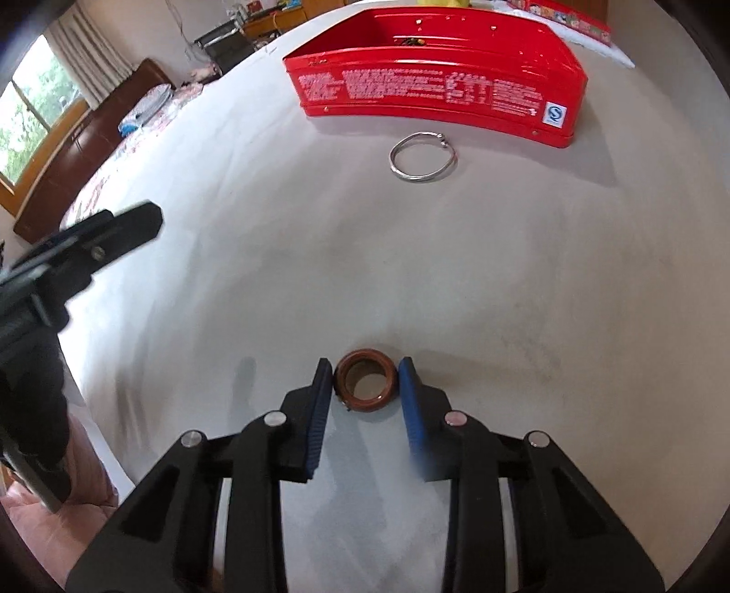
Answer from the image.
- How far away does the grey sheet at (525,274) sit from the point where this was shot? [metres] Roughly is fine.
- about 0.13 m
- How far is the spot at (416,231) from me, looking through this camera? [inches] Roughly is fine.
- about 6 in
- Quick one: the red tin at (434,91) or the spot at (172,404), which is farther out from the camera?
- the red tin at (434,91)
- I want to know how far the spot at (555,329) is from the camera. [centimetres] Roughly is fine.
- about 12 cm
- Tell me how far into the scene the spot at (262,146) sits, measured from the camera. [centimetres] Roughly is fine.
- about 22 cm
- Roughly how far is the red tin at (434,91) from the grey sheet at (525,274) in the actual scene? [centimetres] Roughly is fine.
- about 15 cm
